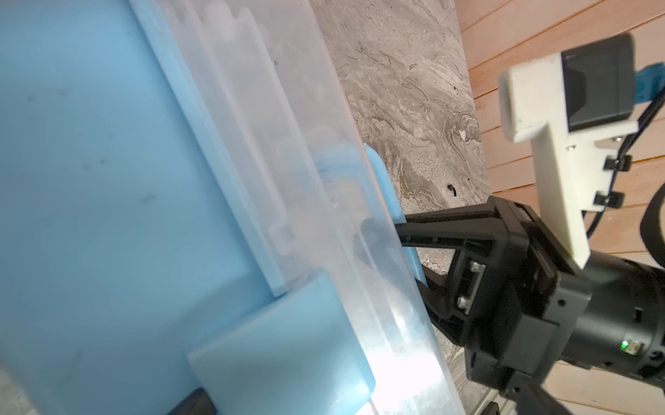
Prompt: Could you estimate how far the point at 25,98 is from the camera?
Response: 9.2cm

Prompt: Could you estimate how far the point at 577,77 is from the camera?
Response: 11.9cm

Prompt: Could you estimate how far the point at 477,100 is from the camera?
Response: 62.7cm

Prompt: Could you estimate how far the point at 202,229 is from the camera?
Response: 10.0cm

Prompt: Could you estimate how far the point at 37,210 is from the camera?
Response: 9.0cm

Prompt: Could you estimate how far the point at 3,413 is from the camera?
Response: 17.7cm

